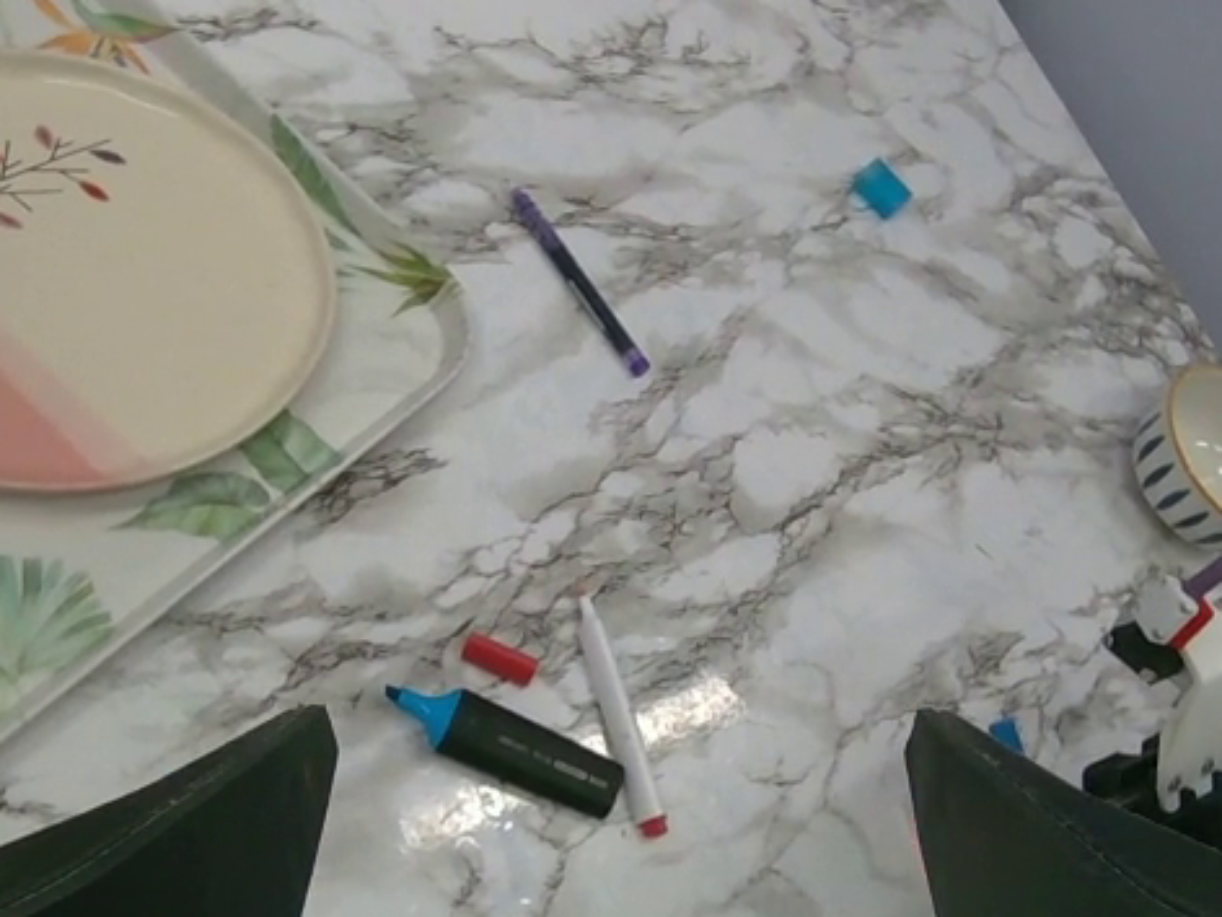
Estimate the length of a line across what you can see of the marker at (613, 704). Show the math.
Physical span: about 10.4 cm
Edges: (580, 600), (655, 834)
Apparent span = sqrt((655 - 580)^2 + (834 - 600)^2) = 246 px
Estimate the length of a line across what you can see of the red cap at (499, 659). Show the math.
Physical span: about 3.1 cm
Edges: (464, 644), (535, 674)
Apparent span = sqrt((535 - 464)^2 + (674 - 644)^2) = 77 px
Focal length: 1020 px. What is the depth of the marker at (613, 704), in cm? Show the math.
Depth = focal length * physical span / apparent span = 1020 * 10.4 / 246 = 43.1 cm
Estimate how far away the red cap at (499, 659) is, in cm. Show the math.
Depth = focal length * physical span / apparent span = 1020 * 3.1 / 77 = 41.1 cm
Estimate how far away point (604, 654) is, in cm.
42.6
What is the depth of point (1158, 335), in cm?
67.7
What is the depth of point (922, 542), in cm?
53.0
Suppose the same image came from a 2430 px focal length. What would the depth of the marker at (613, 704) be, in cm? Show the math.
Depth = focal length * physical span / apparent span = 2430 * 10.4 / 246 = 102.7 cm
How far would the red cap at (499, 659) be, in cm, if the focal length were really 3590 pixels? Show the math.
Depth = focal length * physical span / apparent span = 3590 * 3.1 / 77 = 144.5 cm
